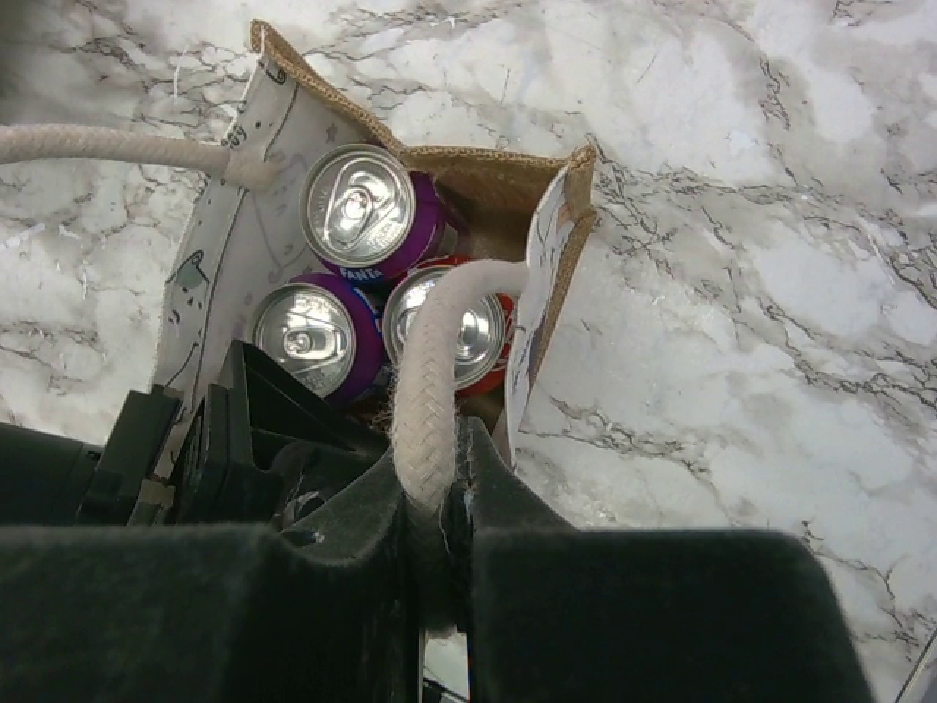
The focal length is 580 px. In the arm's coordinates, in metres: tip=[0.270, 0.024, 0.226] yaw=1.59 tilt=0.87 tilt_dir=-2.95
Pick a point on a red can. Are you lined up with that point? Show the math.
Red can: at (486, 333)
Spot straight below the gripper: (498, 388)
Gap right in the image ≈ -0.003 m
Gap up in the image ≈ 0.024 m
Image right, in the arm's axes = (cos(yaw), sin(yaw)) = (cos(1.59), sin(1.59)) = (-0.019, 1.000)
Image up, in the arm's axes = (-sin(yaw), cos(yaw)) = (-1.000, -0.019)
Move = gap right · image right + gap up · image up = -0.003 · (-0.019, 1.000) + 0.024 · (-1.000, -0.019) = (-0.024, -0.003) m
Target = tip + move = (0.270, 0.024) + (-0.024, -0.003) = (0.246, 0.021) m
Distance to move = √((-0.024)² + (-0.003)²) = 0.024 m
Lined up (within 0.02 m)? 0.024 ≥ 0.02, so no
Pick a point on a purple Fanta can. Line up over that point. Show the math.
Purple Fanta can: at (375, 218)
Spot straight below the gripper: (498, 388)
Gap right in the image ≈ -0.052 m
Gap up in the image ≈ 0.074 m
Image right, in the arm's axes = (cos(yaw), sin(yaw)) = (cos(1.59), sin(1.59)) = (-0.019, 1.000)
Image up, in the arm's axes = (-sin(yaw), cos(yaw)) = (-1.000, -0.019)
Move = gap right · image right + gap up · image up = -0.052 · (-0.019, 1.000) + 0.074 · (-1.000, -0.019) = (-0.073, -0.053) m
Target = tip + move = (0.270, 0.024) + (-0.073, -0.053) = (0.197, -0.029) m
Distance to move = √((-0.073)² + (-0.053)²) = 0.090 m
Lined up to begin with (within 0.02 m)? 0.090 ≥ 0.02, so no
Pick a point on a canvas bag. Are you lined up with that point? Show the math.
Canvas bag: at (303, 110)
Spot straight below the gripper: (498, 388)
Gap right in the image ≈ -0.075 m
Gap up in the image ≈ 0.115 m
Image right, in the arm's axes = (cos(yaw), sin(yaw)) = (cos(1.59), sin(1.59)) = (-0.019, 1.000)
Image up, in the arm's axes = (-sin(yaw), cos(yaw)) = (-1.000, -0.019)
Move = gap right · image right + gap up · image up = -0.075 · (-0.019, 1.000) + 0.115 · (-1.000, -0.019) = (-0.114, -0.077) m
Target = tip + move = (0.270, 0.024) + (-0.114, -0.077) = (0.156, -0.053) m
Distance to move = √((-0.114)² + (-0.077)²) = 0.138 m
Lined up (within 0.02 m)? 0.138 ≥ 0.02, so no
